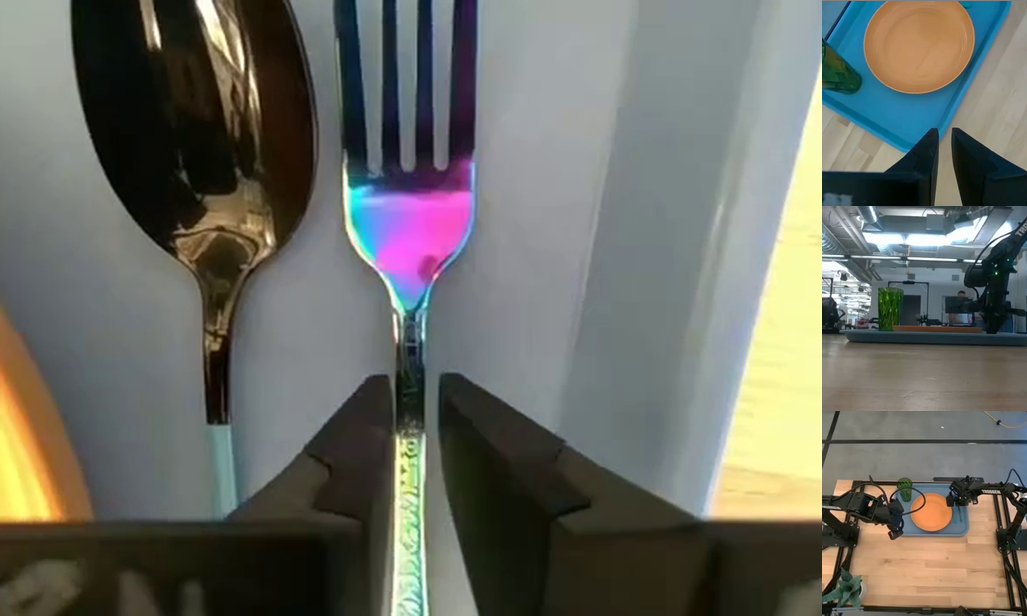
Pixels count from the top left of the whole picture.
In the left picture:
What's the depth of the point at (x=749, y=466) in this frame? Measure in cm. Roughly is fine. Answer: 13 cm
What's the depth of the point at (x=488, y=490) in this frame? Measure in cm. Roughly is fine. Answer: 7 cm
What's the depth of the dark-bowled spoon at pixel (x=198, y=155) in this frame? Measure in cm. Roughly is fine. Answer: 10 cm
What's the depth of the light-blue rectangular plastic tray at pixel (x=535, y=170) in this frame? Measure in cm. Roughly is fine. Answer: 11 cm
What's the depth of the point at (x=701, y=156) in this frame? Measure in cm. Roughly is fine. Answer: 11 cm
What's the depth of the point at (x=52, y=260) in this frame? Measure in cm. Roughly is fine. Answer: 11 cm
